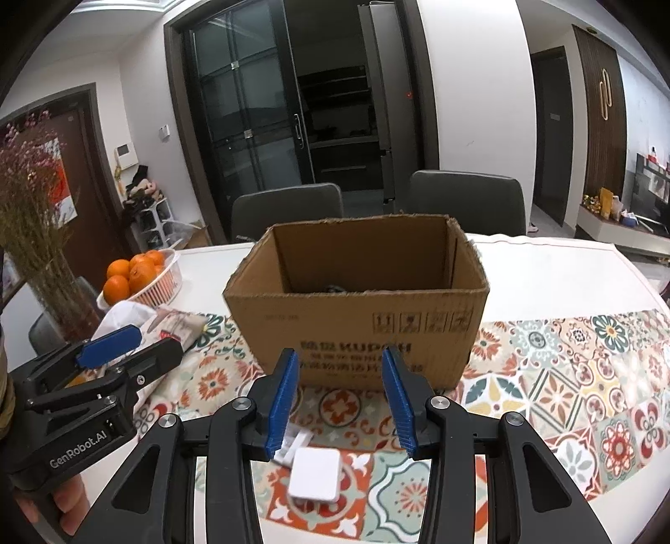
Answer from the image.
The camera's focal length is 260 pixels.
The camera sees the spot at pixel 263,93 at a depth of 45.2 inches.
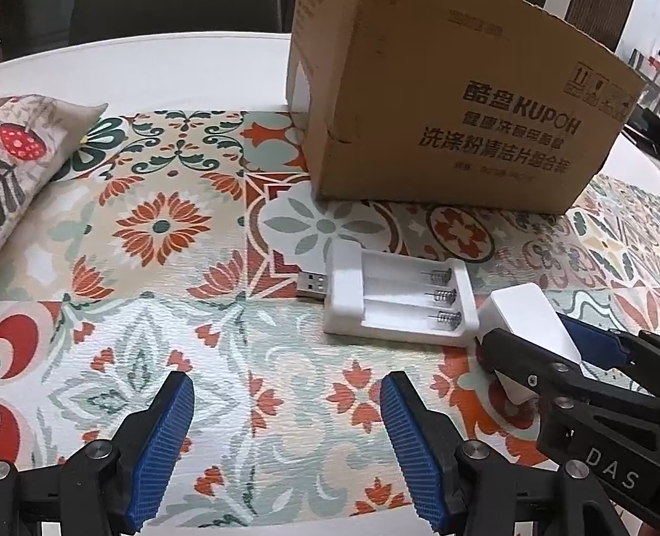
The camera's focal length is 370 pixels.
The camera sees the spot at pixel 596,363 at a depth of 6.0 inches.
